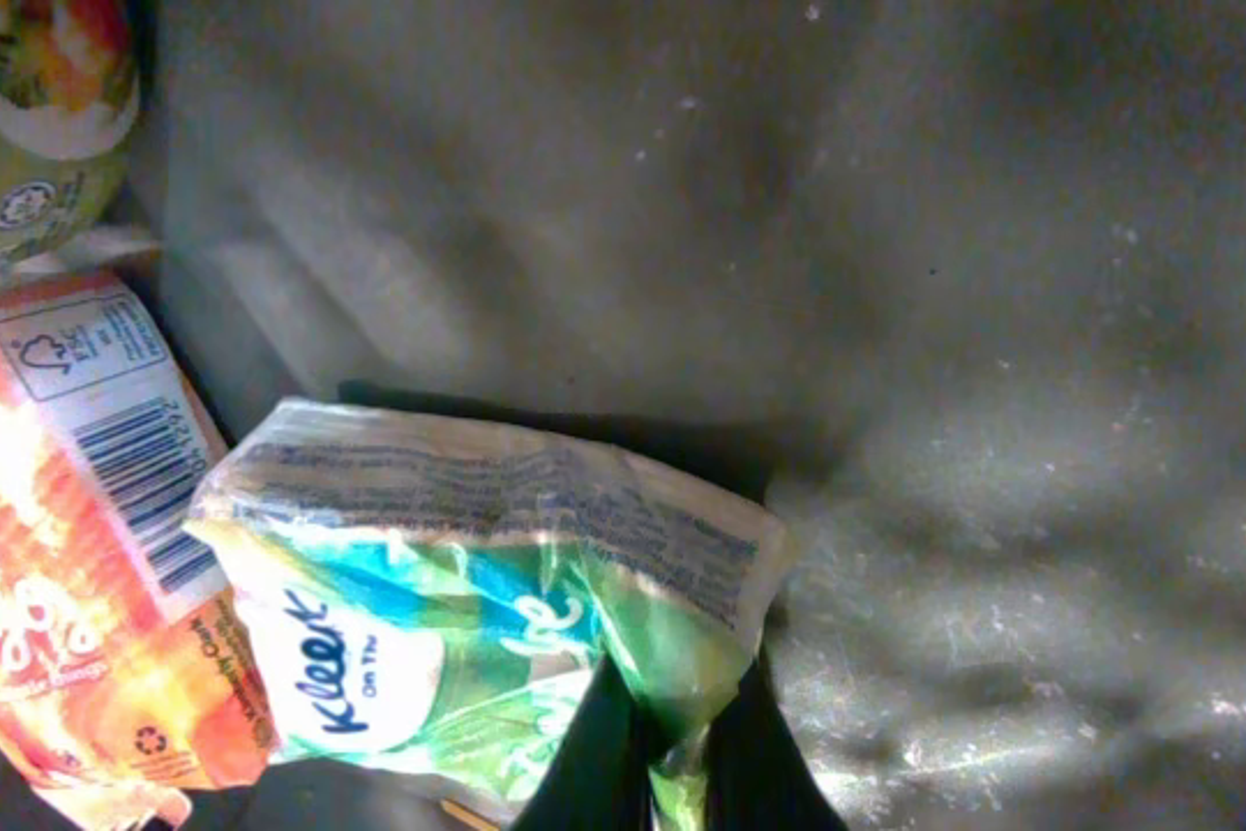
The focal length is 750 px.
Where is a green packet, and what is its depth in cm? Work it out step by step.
Location: (458, 555)
Endpoints: (223, 562), (751, 659)
Size in the image = sqrt((751 - 223)**2 + (659 - 562)**2) = 537 px
Actual size ~ 6.4 cm
Distance from the camera = focal length * actual size / size in the image = 750 * 6.4 / 537 = 8.9 cm
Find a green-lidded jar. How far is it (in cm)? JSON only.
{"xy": [42, 65], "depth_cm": 7.5}
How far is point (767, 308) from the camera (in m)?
0.09
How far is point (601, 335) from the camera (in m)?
0.09
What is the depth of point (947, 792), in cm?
11.5
